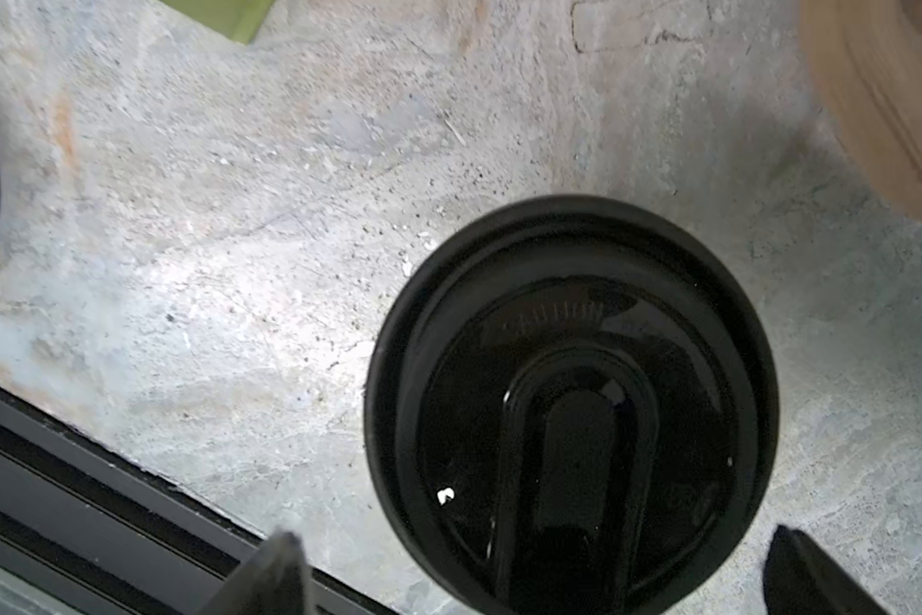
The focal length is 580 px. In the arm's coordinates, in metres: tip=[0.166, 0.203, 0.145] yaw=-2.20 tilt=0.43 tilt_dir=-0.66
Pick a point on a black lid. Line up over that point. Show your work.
Black lid: pixel (570, 388)
Where the gripper would land: (526, 501)
Error right in the picture ≈ 0.008 m
Error up in the picture ≈ 0.021 m
Picture right, in the arm's axes = (cos(yaw), sin(yaw)) = (cos(-2.20), sin(-2.20)) = (-0.589, -0.808)
Picture up, in the arm's axes = (-sin(yaw), cos(yaw)) = (0.808, -0.589)
Move = error right × picture right + error up × picture up = 0.008 × (-0.589, -0.808) + 0.021 × (0.808, -0.589) = (0.012, -0.019) m
Goal = tip + move = (0.166, 0.203) + (0.012, -0.019) = (0.178, 0.184) m
Length of the move = √(0.012² + (-0.019)²) = 0.022 m
Lined up to begin with (within 0.02 m)? 0.022 ≥ 0.02, so no
